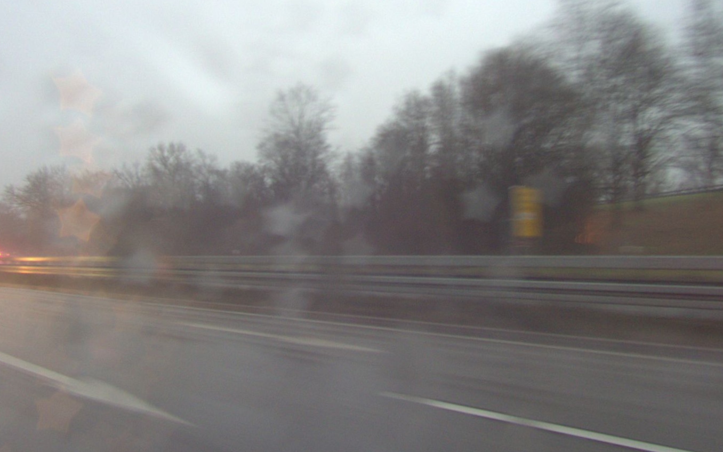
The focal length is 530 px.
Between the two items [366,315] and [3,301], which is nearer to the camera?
[366,315]

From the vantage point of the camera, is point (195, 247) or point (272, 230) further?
point (195, 247)

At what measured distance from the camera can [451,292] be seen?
10158 mm

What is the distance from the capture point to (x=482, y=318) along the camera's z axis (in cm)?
972

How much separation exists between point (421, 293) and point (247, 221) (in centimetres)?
4062

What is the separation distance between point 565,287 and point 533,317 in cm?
70

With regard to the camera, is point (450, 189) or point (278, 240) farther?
point (278, 240)

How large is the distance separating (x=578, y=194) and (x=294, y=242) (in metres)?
24.6

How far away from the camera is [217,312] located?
12.2 metres

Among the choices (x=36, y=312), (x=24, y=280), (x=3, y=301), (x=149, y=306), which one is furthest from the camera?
(x=24, y=280)

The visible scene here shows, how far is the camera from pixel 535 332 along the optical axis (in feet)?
28.8

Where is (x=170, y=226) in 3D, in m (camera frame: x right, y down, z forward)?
(-21.45, 0.02, 58.47)

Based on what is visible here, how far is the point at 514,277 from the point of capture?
10142mm

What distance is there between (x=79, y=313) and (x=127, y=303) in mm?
2290

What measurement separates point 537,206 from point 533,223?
932 millimetres

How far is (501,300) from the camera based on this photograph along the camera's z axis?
33.9 ft

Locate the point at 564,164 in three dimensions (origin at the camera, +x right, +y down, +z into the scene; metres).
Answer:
(10.97, -3.25, 29.87)

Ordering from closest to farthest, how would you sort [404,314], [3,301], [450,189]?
[404,314] < [3,301] < [450,189]

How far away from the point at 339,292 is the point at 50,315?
689 centimetres

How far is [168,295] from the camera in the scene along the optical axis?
14749 millimetres

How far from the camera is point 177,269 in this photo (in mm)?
16588

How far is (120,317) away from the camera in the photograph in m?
11.2

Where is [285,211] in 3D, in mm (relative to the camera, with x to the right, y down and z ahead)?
(-7194, -1342, 49848)
